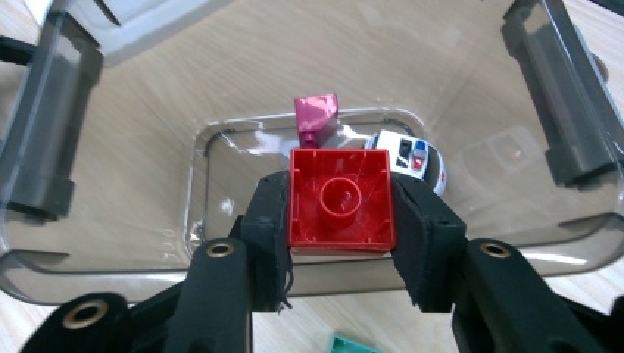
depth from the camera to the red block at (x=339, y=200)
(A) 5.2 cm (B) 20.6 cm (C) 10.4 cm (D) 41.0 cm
(C)

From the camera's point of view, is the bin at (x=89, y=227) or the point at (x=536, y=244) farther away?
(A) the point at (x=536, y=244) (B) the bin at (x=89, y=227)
(B)

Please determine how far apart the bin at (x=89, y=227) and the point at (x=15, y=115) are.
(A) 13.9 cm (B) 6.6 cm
(A)

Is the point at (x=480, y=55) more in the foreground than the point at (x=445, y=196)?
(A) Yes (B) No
(B)

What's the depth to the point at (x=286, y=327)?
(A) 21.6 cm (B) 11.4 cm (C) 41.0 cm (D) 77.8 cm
(A)

